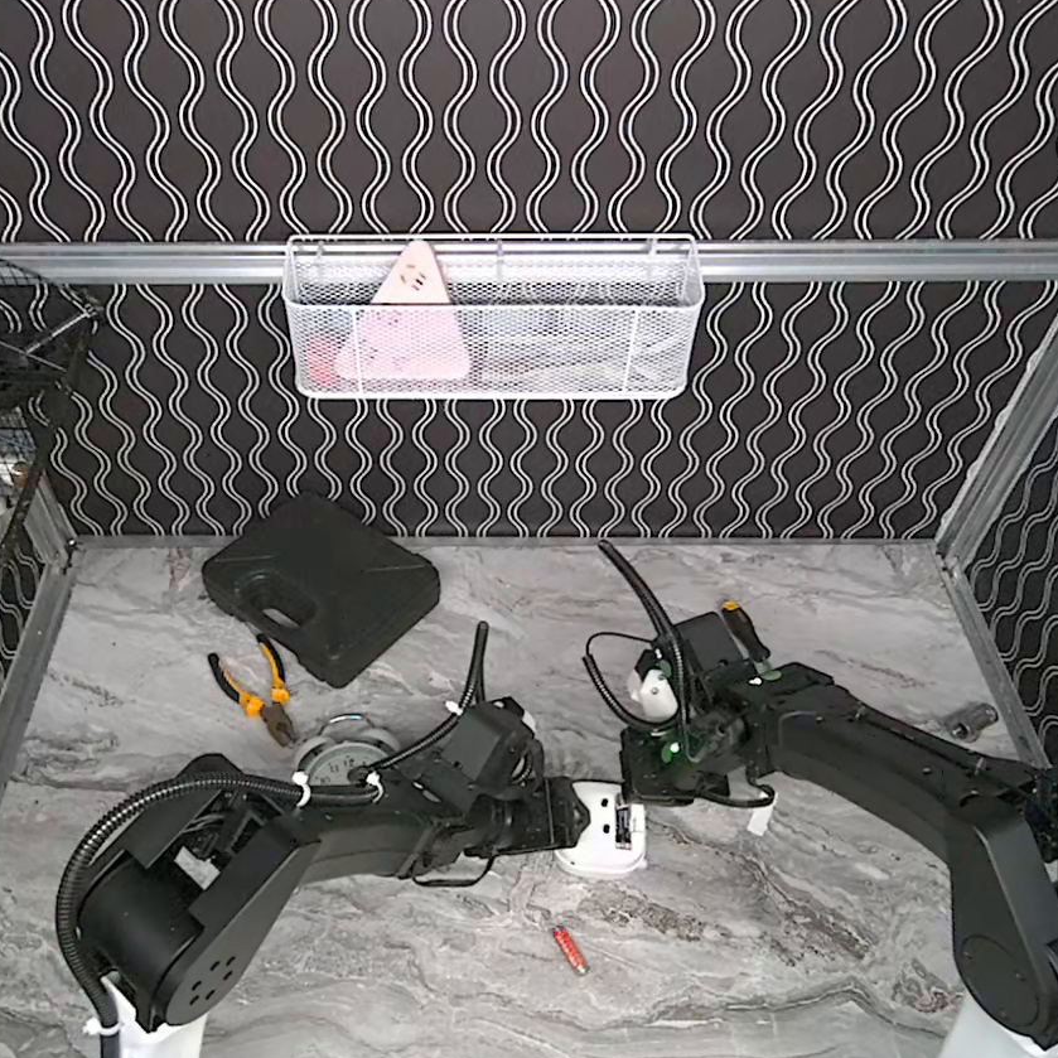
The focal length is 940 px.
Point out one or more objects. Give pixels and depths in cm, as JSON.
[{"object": "yellow handled pliers", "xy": [274, 713], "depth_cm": 105.5}]
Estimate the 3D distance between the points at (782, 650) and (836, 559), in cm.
19.1
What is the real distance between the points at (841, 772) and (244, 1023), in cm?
57.0
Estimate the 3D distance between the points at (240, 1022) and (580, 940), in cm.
32.5
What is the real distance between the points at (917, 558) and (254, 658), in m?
0.858
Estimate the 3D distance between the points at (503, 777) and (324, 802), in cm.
22.5
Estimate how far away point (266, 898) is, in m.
0.512
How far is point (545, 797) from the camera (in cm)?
85.6
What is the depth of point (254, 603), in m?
1.121
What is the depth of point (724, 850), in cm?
96.1
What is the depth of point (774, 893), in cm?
93.5
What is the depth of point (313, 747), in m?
0.973
